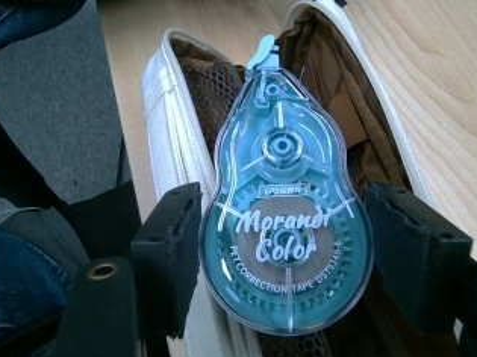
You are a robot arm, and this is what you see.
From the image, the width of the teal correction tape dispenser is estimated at 39 mm.
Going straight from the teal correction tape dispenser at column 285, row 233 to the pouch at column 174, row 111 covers 82 mm.
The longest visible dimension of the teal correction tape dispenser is 65 mm.
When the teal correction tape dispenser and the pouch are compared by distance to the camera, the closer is the teal correction tape dispenser.
